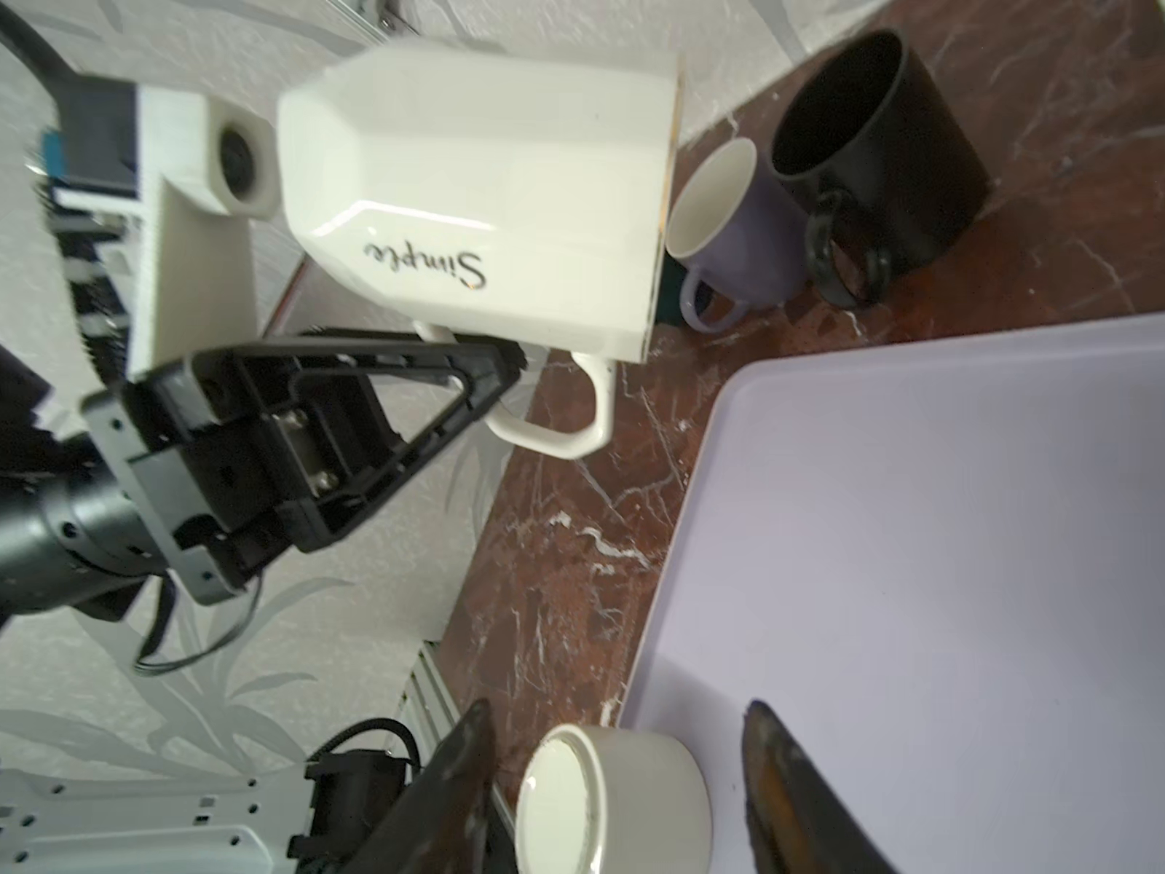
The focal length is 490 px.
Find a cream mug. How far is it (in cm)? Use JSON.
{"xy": [610, 802], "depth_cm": 24.3}
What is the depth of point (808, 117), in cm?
30.1
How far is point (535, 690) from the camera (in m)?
0.467
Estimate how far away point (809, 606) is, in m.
0.275
